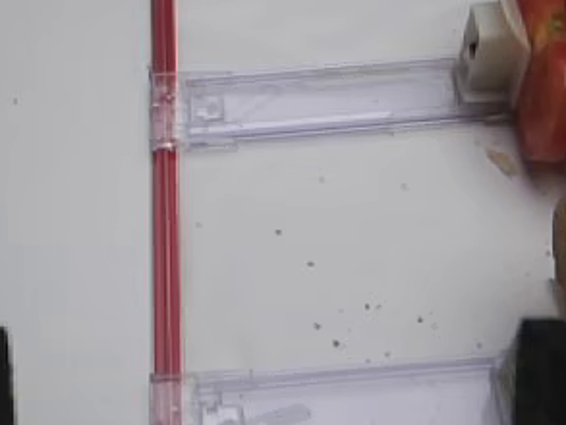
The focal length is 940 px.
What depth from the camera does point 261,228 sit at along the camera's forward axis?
375mm

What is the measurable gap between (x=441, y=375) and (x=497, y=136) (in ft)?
0.36

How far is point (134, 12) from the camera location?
43.5 cm

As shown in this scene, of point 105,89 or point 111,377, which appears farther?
point 105,89

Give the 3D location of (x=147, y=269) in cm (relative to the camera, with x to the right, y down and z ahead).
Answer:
(-5.3, 2.2, 36.7)

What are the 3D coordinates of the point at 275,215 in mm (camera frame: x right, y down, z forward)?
(-3, 1, 378)

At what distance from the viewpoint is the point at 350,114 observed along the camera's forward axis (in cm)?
40.2

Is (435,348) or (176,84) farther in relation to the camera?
(176,84)

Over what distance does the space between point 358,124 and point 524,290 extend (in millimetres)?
97

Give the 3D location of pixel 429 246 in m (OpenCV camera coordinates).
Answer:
(0.057, 0.013, 0.370)

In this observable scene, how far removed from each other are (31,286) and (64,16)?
5.47 inches

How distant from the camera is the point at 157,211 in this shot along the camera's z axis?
0.38 meters

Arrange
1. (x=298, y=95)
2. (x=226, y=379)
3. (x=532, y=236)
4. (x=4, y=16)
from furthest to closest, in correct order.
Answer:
(x=4, y=16)
(x=298, y=95)
(x=532, y=236)
(x=226, y=379)

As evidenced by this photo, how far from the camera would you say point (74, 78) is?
1.365 feet

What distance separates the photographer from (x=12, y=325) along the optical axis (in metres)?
0.36

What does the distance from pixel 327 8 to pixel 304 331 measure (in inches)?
6.30

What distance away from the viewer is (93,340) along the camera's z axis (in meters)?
0.35

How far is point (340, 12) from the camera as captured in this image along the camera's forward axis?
432 mm

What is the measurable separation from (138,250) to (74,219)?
0.03m

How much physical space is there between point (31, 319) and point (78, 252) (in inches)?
1.26

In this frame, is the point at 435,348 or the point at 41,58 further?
the point at 41,58

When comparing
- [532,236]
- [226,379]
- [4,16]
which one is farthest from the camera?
[4,16]

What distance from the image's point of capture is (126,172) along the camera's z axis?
0.39 meters
